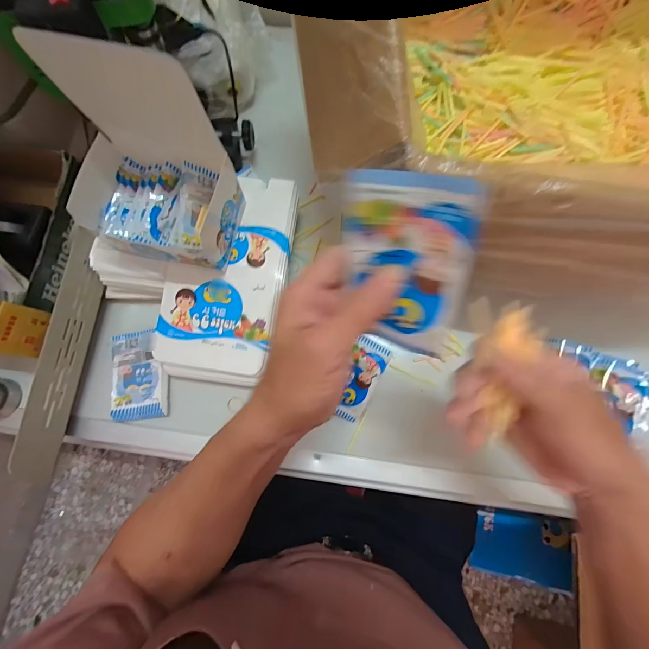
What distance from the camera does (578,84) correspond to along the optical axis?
34.9 cm

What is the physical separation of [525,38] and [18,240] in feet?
2.080

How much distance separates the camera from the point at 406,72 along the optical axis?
8.97 inches

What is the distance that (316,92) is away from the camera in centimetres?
29.4

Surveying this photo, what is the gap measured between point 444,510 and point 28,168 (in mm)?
825

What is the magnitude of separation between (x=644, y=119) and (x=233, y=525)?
22.14 inches

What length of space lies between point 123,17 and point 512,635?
4.955 feet

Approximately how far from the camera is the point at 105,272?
0.395m

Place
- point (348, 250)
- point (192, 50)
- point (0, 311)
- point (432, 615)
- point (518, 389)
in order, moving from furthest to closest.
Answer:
point (192, 50) > point (0, 311) > point (432, 615) > point (518, 389) > point (348, 250)

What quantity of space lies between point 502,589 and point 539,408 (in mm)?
1070

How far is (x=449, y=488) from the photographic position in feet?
1.306

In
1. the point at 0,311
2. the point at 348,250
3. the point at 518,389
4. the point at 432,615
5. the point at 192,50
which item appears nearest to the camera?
the point at 348,250

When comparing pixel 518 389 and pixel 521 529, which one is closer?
pixel 518 389

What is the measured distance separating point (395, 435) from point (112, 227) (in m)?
0.427

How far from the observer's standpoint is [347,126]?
271mm

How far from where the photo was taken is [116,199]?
0.359 meters

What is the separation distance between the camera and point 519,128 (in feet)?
1.115

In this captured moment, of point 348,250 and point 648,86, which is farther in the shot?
point 648,86

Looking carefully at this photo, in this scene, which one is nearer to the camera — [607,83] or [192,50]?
[607,83]

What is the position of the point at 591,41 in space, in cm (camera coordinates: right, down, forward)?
(29.2, -31.0, 35.4)

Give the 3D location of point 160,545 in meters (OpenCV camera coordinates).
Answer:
(-0.122, 0.164, 0.233)

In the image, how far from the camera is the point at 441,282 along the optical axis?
170 millimetres

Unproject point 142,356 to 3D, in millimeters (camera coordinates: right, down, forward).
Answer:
(-236, 42, 405)
